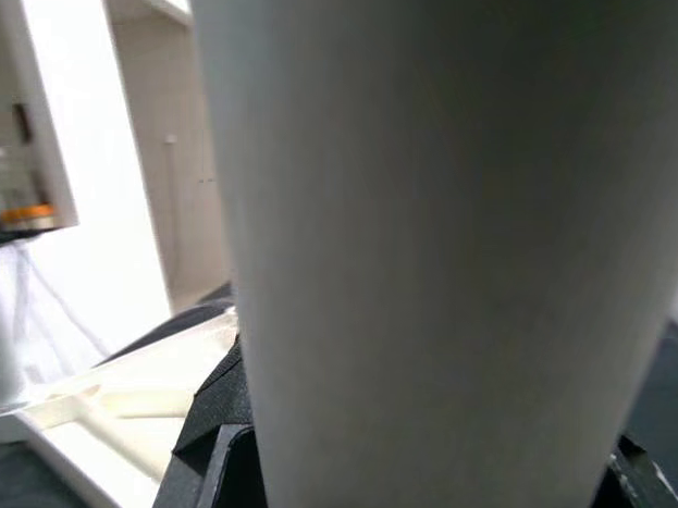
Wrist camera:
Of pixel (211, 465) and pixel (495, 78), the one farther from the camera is pixel (211, 465).
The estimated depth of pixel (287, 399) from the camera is 6.0 cm.
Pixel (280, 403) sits 6.1 cm from the camera.
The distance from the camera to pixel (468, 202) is 4.3 cm.
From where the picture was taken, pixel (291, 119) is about 4.5 cm away.
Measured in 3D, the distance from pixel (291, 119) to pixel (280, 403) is 3.9 cm.
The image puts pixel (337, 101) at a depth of 4.3 cm.
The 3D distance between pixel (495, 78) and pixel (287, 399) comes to 4.7 cm.
